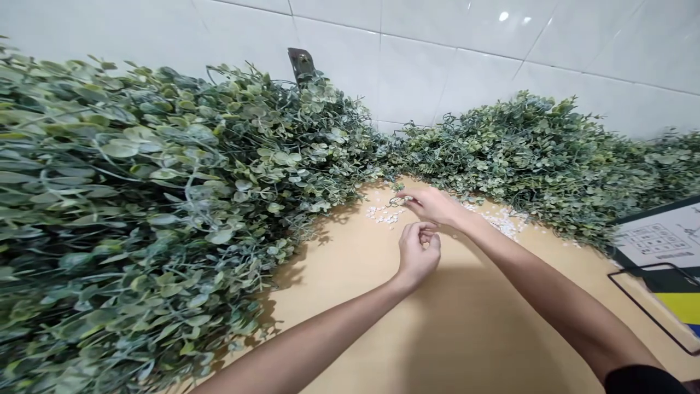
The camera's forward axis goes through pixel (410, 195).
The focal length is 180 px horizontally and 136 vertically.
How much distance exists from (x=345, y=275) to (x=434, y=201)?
0.220 m

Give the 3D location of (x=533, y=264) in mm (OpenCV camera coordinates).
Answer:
(159, 118, 228)

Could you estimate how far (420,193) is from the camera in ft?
0.978

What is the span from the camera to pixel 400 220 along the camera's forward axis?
390 millimetres

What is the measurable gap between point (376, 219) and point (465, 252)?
0.201 metres

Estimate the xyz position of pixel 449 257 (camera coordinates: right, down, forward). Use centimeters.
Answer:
(7.5, 15.7, 34.0)

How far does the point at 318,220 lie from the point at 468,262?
0.316m

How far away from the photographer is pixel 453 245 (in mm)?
360

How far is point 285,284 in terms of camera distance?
0.893ft

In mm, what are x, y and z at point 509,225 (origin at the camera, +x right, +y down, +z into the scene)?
(240, 97, 427)

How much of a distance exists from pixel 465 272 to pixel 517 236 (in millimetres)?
183

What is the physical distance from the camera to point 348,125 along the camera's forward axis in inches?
14.44

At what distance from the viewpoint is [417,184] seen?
1.648 feet

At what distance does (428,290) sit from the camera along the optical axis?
11.20 inches

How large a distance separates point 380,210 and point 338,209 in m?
0.094

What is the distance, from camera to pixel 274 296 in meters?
0.259

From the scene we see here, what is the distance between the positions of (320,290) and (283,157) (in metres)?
0.265

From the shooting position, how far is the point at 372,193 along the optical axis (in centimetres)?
44.1
